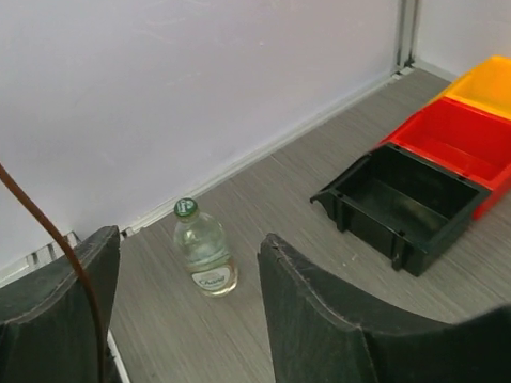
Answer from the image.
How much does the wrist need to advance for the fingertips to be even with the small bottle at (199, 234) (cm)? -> 19.4 cm
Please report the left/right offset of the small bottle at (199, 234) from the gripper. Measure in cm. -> Right by 0.7 cm
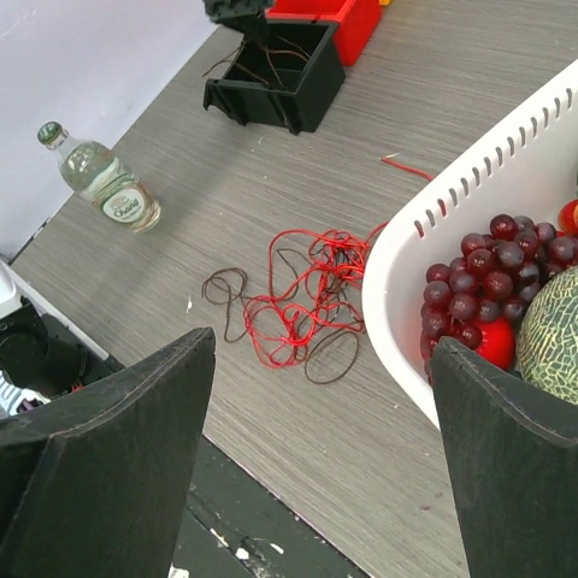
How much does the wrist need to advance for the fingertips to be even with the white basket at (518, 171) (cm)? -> 22.6 cm
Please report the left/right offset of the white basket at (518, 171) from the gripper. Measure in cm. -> Right by 15.1 cm
